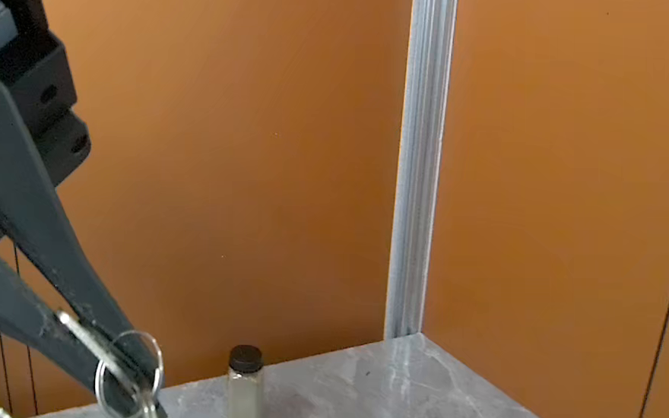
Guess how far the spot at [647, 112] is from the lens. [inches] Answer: 25.8 inches
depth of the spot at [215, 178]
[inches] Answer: 28.6 inches
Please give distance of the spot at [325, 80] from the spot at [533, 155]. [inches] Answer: 10.9 inches
